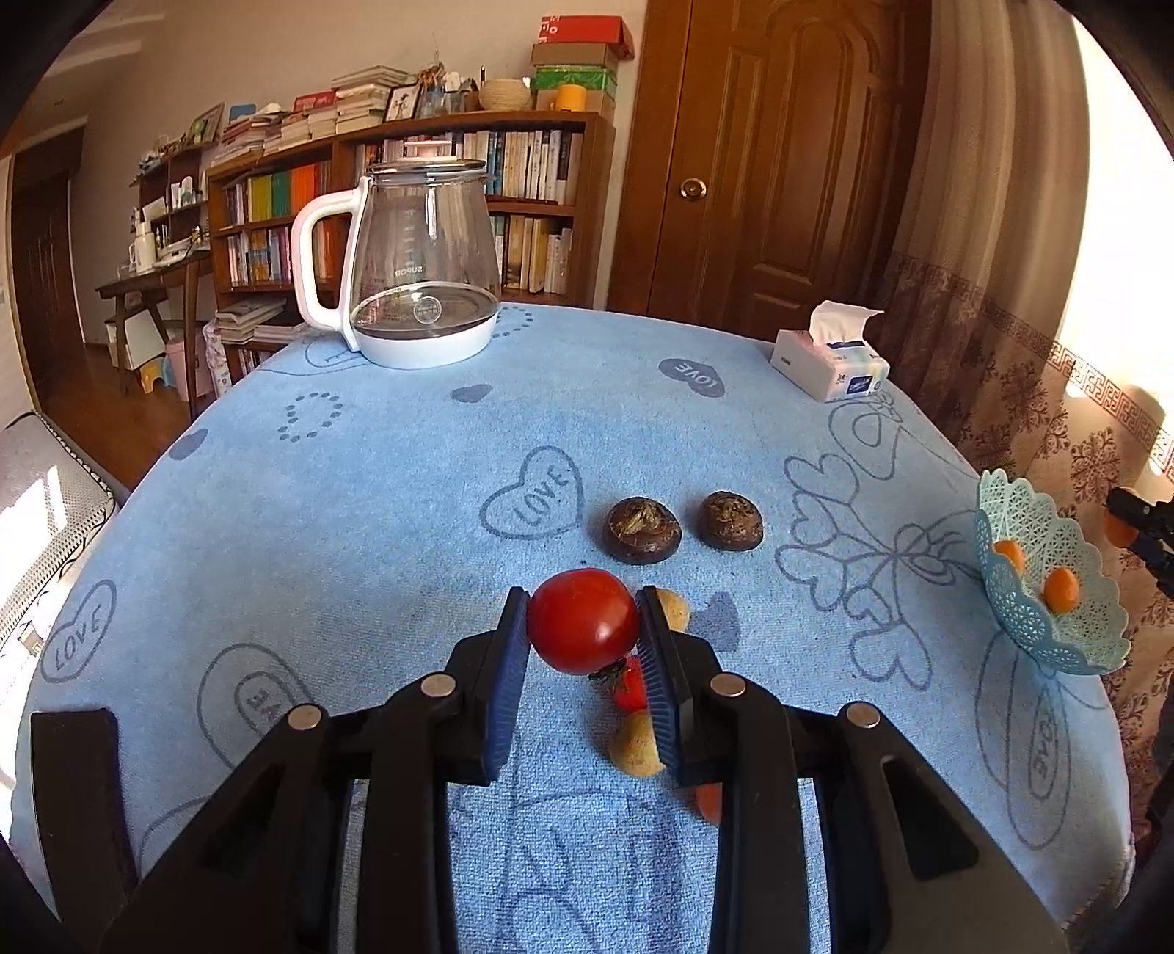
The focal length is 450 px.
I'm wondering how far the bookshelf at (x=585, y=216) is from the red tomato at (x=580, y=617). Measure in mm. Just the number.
1193
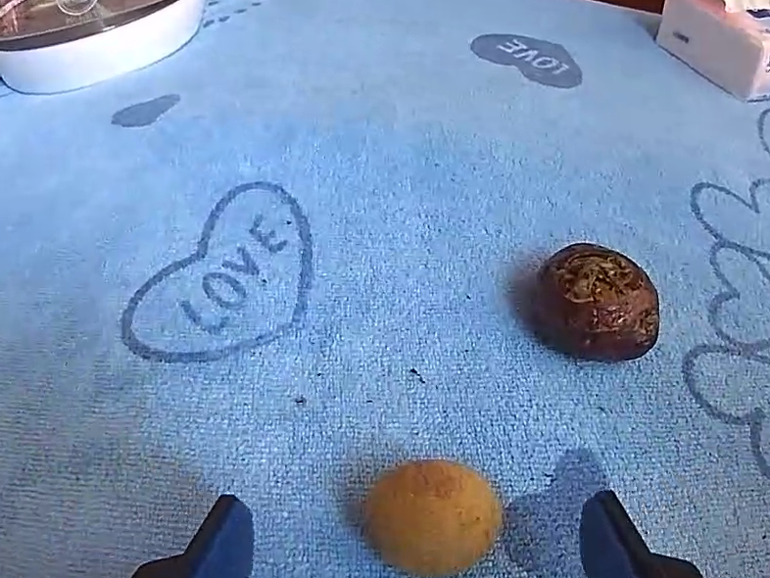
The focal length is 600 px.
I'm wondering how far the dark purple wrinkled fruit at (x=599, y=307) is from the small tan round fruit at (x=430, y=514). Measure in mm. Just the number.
81
